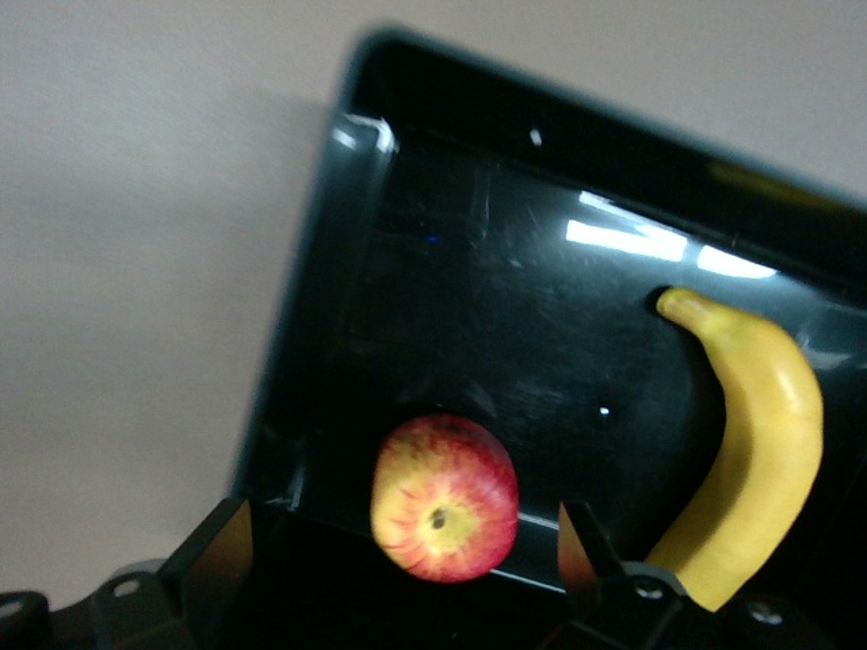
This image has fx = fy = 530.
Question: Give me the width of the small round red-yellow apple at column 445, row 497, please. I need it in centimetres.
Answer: 6.5 centimetres

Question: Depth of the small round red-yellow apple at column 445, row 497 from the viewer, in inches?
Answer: 8.8 inches

